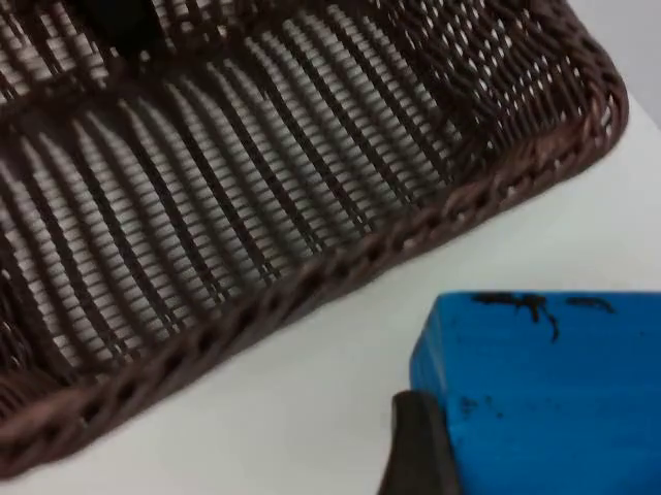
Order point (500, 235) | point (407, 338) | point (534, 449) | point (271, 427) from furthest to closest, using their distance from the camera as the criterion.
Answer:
point (500, 235)
point (407, 338)
point (271, 427)
point (534, 449)

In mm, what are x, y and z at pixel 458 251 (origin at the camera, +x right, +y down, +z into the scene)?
(109, -12, 533)

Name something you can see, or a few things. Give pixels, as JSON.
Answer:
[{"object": "basket", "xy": [258, 175]}]

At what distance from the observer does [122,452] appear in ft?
1.423

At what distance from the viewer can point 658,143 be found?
24.03 inches

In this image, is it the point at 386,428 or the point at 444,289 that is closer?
the point at 386,428

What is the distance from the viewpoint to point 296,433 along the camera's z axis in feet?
1.482

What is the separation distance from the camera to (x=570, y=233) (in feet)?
1.816

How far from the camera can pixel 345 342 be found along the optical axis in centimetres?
48.5

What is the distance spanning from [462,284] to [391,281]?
5.9cm

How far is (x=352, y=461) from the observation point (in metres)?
0.447

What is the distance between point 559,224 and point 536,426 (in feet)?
1.641

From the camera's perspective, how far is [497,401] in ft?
0.310

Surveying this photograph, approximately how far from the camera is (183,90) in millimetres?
492

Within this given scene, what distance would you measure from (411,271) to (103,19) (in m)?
0.302

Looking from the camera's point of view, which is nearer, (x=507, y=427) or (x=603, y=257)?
(x=507, y=427)

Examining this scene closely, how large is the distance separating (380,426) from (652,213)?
1.058 feet

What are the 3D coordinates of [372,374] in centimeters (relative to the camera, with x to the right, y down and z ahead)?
(3.3, 8.3, 47.7)
